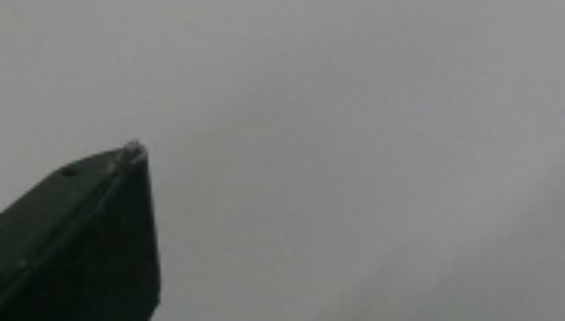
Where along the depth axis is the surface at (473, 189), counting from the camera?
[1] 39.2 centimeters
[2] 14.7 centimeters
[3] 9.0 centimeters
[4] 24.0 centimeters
2
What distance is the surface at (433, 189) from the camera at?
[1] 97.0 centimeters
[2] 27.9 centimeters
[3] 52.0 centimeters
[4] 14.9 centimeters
4
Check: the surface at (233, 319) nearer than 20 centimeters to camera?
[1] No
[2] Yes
2
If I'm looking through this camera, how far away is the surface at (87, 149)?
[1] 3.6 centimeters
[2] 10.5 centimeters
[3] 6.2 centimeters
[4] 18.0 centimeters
4
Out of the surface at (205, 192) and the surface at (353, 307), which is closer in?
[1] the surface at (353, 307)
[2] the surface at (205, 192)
1
